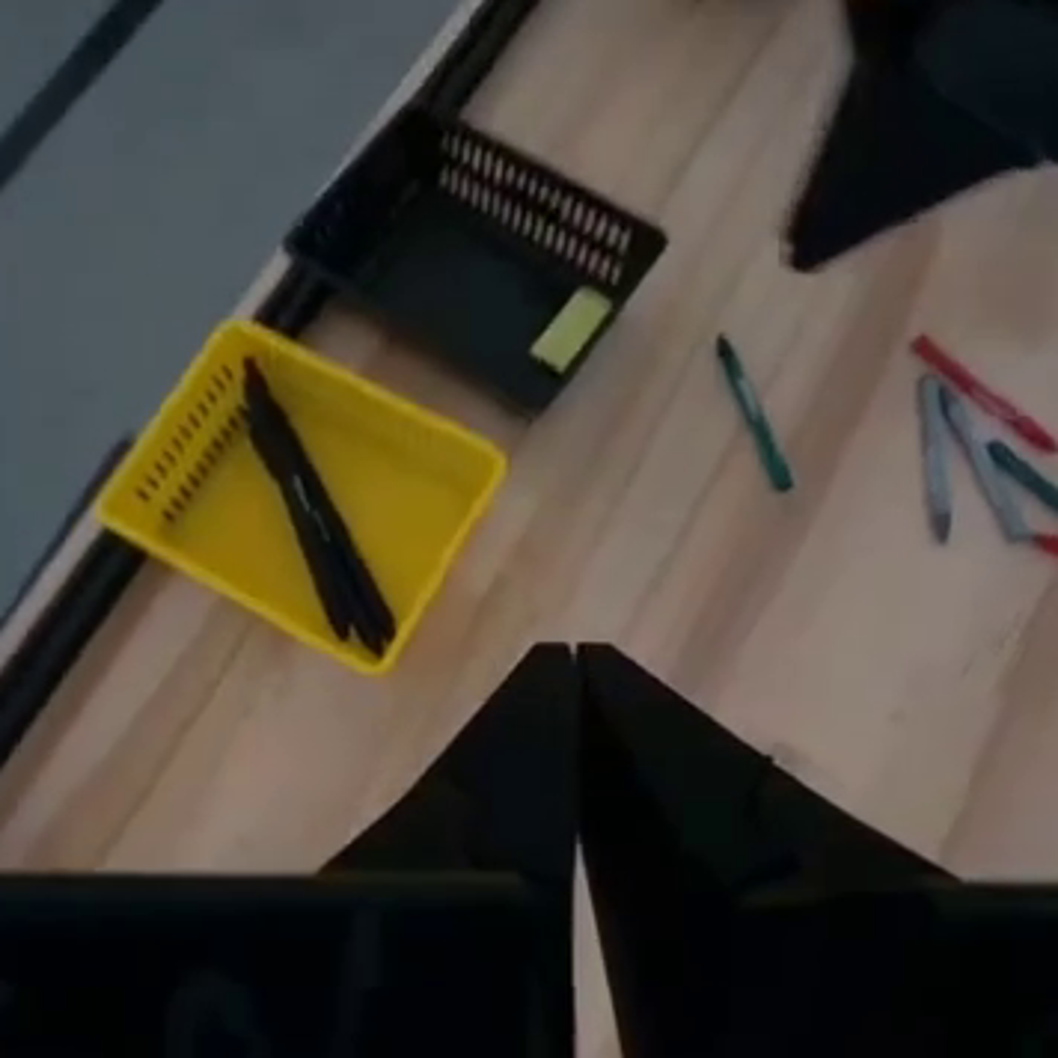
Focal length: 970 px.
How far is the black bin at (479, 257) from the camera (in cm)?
49.3
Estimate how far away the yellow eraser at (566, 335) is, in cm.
50.1
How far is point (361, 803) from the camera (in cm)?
42.9
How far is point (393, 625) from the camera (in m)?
0.446
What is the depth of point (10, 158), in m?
1.539
